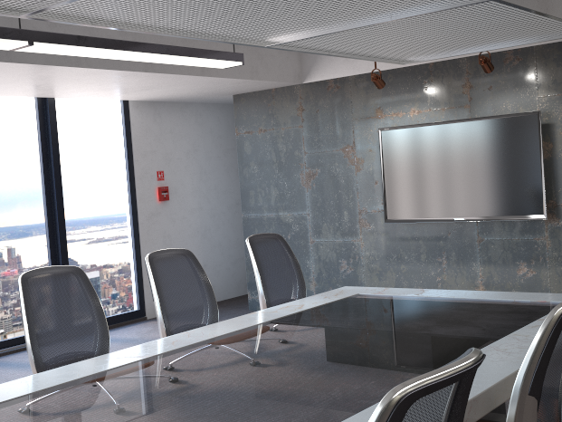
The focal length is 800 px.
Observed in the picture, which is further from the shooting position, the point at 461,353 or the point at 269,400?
the point at 461,353

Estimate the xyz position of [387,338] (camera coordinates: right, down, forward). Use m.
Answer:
(0.51, 0.61, 3.90)

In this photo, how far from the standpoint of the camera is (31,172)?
27.0 feet

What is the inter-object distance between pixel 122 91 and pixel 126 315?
259 cm

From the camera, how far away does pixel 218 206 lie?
1040 cm

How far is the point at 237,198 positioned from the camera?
422 inches

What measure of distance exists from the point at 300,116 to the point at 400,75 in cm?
127

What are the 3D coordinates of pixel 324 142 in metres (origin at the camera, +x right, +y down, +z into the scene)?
(0.46, -0.73, 8.66)

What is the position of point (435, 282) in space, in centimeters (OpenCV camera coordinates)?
(152, 71, 801)

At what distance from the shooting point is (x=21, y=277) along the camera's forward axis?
13.6ft

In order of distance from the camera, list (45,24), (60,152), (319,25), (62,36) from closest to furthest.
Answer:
(319,25) → (62,36) → (45,24) → (60,152)

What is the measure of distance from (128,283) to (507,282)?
13.7 ft

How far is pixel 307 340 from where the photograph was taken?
396cm

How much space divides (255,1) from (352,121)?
16.7ft

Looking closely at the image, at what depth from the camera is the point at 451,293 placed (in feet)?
16.6

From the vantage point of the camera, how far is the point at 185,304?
189 inches

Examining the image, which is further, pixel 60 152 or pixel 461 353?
pixel 60 152

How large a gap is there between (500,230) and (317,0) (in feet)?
15.1

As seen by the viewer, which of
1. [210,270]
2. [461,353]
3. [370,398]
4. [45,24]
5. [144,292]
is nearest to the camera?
[370,398]

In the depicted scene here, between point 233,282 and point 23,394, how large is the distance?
7.34m

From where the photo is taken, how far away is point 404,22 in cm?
422

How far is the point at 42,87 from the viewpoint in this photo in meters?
7.32
